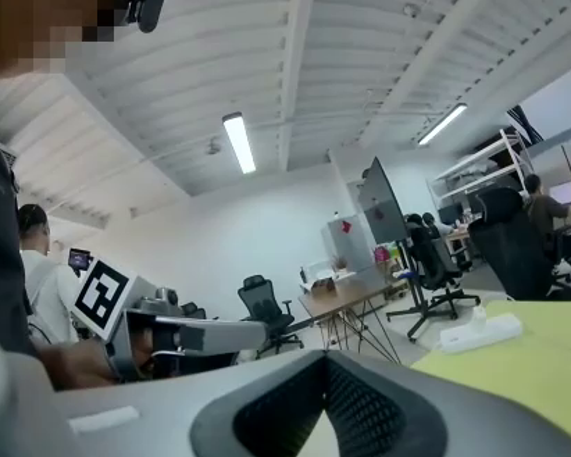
### Estimate the real-world distance between the point at column 466, row 268 and the point at column 411, row 145. Report lengths in m. Leave out the unit.
3.25

### Estimate the real-world distance between the point at column 293, row 211 and the point at column 168, row 203. Report lengths in m. Leave out the unit.
2.10

### Estimate the real-world distance between the point at column 457, row 186 and the point at column 329, row 185. Report lengths in m. Leave out the unit.
2.88

### How much distance separates the camera from the point at column 457, row 186 (m)? Leave out the unit.
3.56

### I need to know: is the point at column 466, row 268 nearer the camera than the point at column 293, row 211 is? Write 1 for yes and 0 for no.
1

### What's the depth to the point at column 420, row 149 (m)? Leave out the unit.
3.86

### Range to the point at column 168, row 203 (m)? Leave out the unit.
3.45

